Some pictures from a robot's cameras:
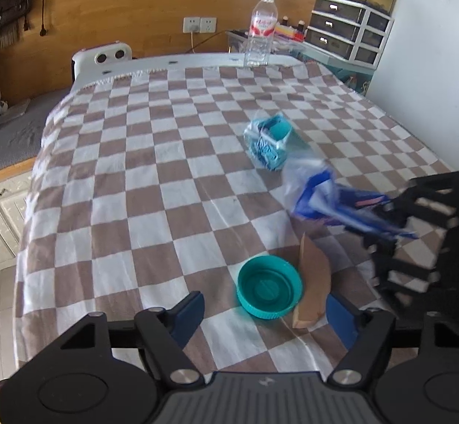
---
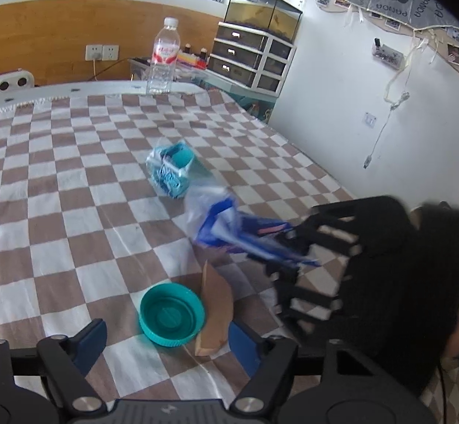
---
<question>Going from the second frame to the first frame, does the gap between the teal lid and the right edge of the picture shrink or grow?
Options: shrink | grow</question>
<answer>shrink</answer>
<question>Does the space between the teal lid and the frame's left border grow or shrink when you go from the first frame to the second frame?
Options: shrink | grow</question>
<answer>shrink</answer>
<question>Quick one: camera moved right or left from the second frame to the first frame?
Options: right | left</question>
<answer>left</answer>
